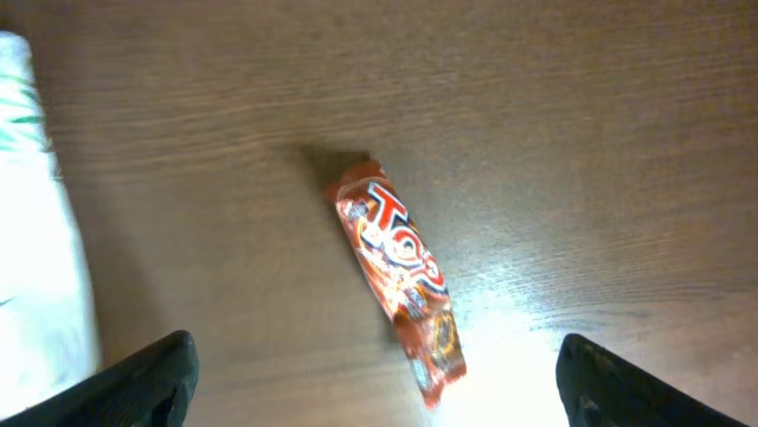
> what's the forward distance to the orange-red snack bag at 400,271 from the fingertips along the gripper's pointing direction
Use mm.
129 millimetres
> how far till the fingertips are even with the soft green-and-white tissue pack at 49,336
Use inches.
3.3 inches
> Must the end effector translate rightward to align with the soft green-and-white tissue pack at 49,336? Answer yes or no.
no
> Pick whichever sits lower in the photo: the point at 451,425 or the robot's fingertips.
the point at 451,425
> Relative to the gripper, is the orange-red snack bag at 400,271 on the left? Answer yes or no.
no
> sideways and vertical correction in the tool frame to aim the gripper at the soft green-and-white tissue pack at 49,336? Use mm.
left: 173 millimetres, down: 72 millimetres
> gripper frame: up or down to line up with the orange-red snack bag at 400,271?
down
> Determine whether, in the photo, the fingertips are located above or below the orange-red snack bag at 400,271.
below
